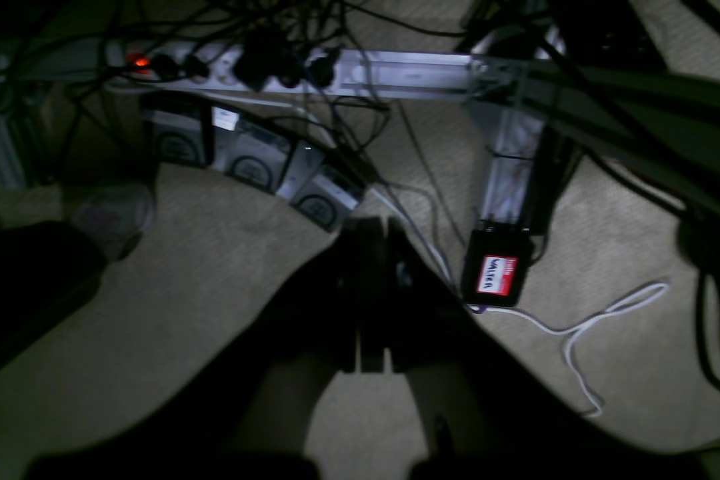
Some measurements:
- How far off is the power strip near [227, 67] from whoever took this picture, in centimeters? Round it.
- About 46 cm.
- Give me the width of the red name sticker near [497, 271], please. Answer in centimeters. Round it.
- Best guess: 6 cm.
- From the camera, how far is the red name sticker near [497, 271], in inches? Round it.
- 24 in from the camera.
